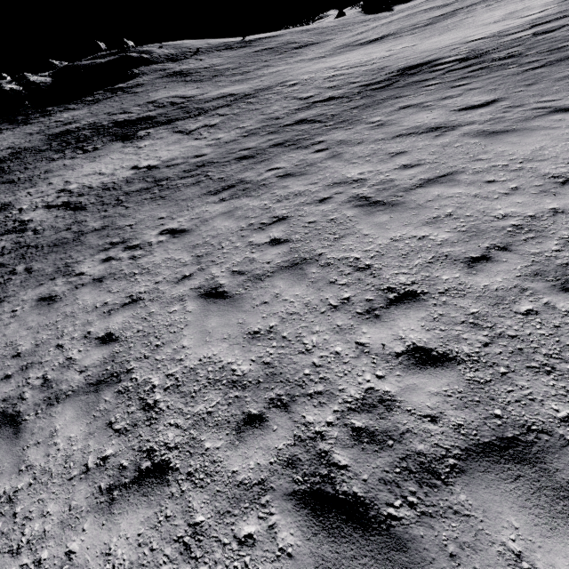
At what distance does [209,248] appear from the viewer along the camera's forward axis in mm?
7441

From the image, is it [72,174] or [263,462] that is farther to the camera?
[72,174]

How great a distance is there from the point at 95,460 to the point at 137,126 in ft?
96.1

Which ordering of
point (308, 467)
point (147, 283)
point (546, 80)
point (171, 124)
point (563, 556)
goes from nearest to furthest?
point (563, 556)
point (308, 467)
point (147, 283)
point (546, 80)
point (171, 124)

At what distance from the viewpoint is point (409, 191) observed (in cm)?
657

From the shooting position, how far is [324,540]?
8.44 ft

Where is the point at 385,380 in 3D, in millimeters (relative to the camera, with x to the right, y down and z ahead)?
(1237, 1172, 3488)

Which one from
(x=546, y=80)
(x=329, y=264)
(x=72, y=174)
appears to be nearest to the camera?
(x=329, y=264)

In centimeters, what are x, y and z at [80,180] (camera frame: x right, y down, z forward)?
(-1260, -639, 1756)

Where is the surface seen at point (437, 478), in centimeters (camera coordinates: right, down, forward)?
(143, 181, 265)

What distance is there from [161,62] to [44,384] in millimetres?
63611

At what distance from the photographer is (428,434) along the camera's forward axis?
2.94 m

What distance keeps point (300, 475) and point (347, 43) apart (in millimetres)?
46045

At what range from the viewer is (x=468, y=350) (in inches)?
136

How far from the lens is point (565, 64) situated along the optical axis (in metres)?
9.61

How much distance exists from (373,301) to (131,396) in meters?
4.11

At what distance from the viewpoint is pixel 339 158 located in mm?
9422

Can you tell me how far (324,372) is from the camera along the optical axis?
12.5 feet

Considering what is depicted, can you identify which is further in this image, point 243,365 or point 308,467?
point 243,365

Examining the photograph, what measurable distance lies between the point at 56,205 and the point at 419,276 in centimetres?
1807

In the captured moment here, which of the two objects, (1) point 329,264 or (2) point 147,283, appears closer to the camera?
(1) point 329,264

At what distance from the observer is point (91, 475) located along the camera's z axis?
3.72 metres

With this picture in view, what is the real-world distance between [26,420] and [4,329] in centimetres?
419
